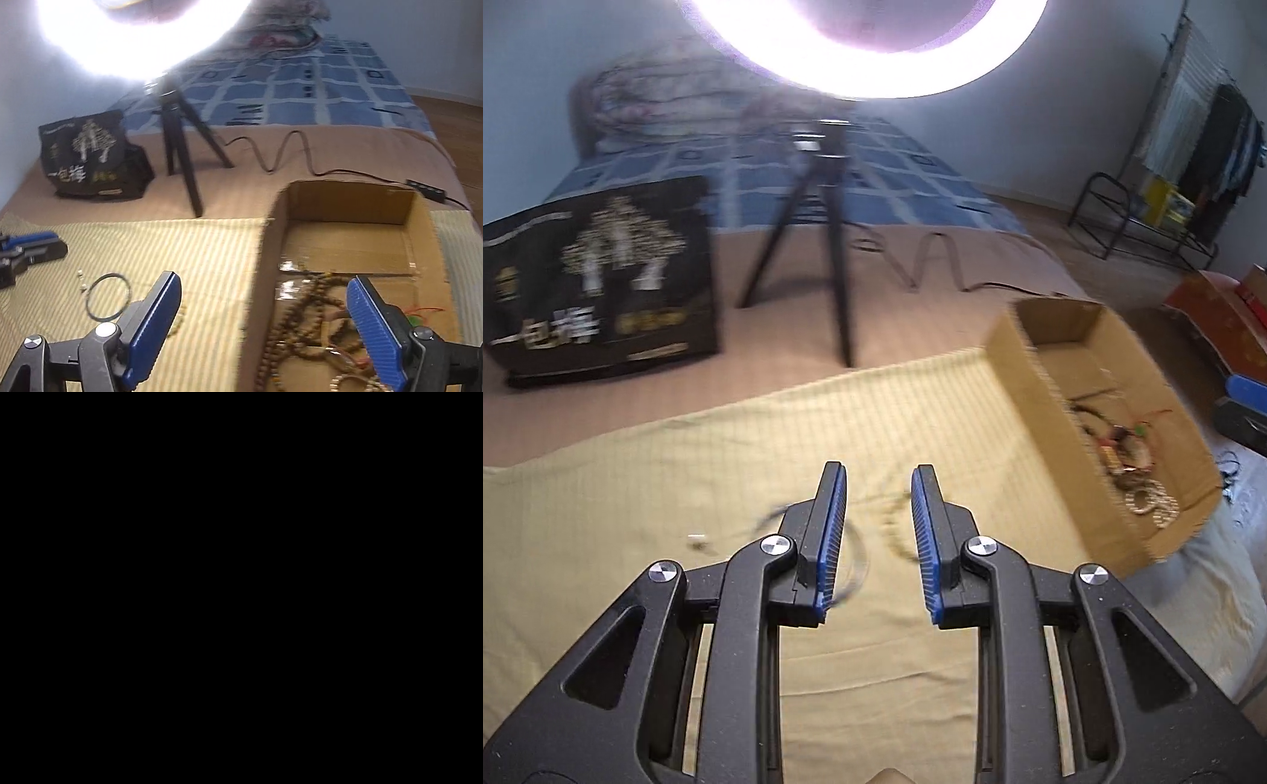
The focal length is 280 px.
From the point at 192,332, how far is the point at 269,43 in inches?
40.57

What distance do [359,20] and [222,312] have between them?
154.6 centimetres

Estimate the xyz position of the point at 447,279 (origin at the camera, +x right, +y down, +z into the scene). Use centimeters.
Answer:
(18.5, 7.6, 19.0)

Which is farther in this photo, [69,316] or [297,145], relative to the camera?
[297,145]

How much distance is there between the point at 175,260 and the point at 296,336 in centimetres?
17.8

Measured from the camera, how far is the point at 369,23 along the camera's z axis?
1158mm

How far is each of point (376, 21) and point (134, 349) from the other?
164.5cm

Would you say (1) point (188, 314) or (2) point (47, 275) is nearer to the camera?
(1) point (188, 314)

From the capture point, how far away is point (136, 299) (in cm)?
30.0

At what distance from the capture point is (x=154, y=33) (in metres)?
0.27

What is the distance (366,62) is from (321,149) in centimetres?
70.7

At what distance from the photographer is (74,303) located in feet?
0.99

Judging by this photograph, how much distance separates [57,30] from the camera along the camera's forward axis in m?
0.24

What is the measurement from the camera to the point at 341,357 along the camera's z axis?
0.655ft

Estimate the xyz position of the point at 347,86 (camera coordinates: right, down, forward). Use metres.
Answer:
(0.305, -0.324, 0.718)

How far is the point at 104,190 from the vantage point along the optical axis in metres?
0.44

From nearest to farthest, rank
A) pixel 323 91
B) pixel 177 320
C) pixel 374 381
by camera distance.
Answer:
pixel 374 381, pixel 177 320, pixel 323 91

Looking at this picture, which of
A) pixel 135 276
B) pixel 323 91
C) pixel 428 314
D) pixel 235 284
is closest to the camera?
pixel 428 314

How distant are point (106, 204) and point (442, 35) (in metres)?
1.75

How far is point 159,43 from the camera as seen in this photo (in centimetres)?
28.0

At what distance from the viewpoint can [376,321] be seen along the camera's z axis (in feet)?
0.26

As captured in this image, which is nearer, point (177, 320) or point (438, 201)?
point (177, 320)

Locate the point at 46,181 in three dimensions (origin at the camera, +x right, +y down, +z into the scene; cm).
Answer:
(-47.5, -3.6, 54.3)
